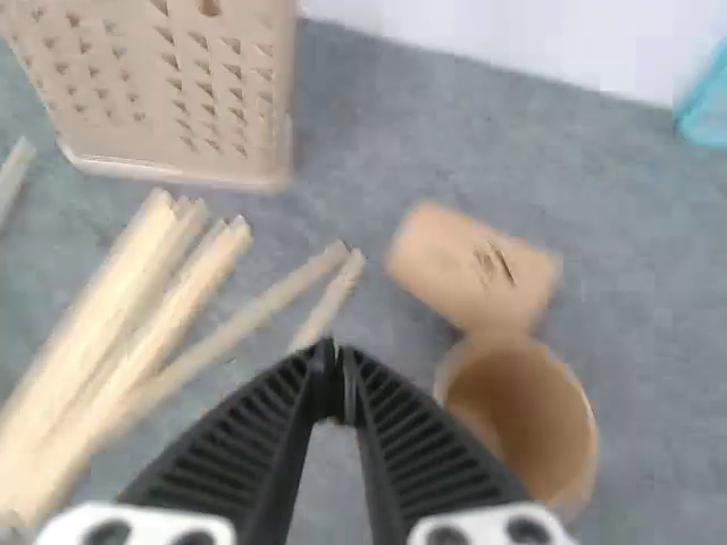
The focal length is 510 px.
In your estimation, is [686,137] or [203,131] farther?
[686,137]

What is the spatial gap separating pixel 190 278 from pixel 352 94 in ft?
0.609

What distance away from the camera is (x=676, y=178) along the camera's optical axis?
1.298ft

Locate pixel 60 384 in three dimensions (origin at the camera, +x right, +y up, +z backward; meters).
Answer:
(-0.161, -0.063, -0.280)

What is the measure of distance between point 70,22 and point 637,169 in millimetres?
379

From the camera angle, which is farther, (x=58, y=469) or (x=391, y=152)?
(x=391, y=152)

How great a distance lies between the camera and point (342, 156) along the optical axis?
366 mm

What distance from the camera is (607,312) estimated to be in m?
0.342

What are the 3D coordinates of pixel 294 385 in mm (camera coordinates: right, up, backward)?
(-14, -26, -115)

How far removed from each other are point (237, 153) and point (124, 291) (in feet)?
0.347

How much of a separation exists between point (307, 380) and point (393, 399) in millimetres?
20

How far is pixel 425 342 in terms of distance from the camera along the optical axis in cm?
31.7

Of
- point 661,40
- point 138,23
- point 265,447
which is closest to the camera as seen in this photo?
point 265,447

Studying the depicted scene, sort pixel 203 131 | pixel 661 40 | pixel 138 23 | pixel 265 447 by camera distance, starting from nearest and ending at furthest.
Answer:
pixel 265 447 < pixel 138 23 < pixel 203 131 < pixel 661 40

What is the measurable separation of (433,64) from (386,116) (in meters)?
0.070

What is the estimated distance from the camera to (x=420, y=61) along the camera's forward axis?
1.361 feet

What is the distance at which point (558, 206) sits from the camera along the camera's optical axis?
37.2 cm

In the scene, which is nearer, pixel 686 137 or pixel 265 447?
pixel 265 447

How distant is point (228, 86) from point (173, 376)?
0.520ft

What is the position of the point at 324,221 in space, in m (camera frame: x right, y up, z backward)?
(-0.023, 0.031, -0.343)

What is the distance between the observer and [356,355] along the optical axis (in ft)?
0.414

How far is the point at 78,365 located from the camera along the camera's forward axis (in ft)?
0.935

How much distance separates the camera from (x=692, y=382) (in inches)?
12.99
